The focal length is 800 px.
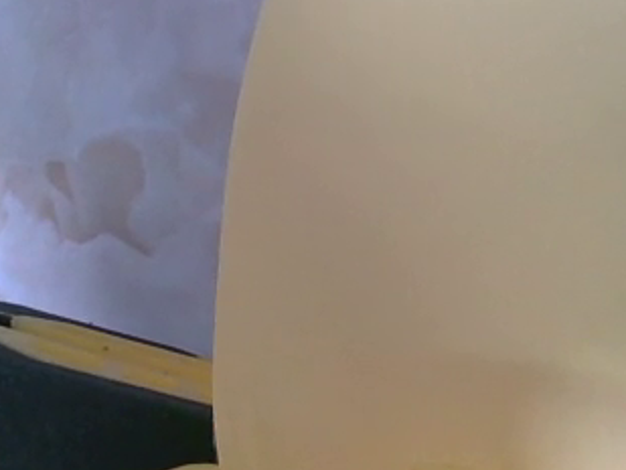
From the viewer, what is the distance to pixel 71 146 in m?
0.20

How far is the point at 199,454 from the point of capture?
0.310 feet

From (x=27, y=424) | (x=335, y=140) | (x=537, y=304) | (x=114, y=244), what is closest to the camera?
(x=27, y=424)

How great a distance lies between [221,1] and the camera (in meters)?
0.16

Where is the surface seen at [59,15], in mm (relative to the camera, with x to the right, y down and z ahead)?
(-64, -55, 198)

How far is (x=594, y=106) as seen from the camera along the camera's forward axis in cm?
11.4

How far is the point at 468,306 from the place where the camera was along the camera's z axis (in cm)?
13.0

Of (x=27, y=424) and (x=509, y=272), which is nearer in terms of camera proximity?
(x=27, y=424)

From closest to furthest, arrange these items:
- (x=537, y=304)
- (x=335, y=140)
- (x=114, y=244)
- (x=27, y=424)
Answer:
(x=27, y=424), (x=537, y=304), (x=335, y=140), (x=114, y=244)

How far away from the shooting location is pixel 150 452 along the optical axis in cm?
9.3

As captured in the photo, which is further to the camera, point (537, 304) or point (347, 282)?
point (347, 282)

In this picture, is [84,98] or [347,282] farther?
[84,98]

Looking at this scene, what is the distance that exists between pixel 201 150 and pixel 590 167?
0.09 m

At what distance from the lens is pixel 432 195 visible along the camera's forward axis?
0.438ft

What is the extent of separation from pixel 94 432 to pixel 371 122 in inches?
2.92

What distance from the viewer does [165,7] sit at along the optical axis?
6.85 inches

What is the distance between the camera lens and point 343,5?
144 millimetres

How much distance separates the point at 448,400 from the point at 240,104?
7.1 centimetres

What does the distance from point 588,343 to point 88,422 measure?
71 mm

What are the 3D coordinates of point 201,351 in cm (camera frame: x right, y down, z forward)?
(-2.4, 2.5, 17.5)

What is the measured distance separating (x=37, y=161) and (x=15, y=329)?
0.303 ft

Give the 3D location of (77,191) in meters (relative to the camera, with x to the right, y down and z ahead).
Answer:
(-0.059, -0.011, 0.199)

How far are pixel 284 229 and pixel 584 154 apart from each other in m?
0.06
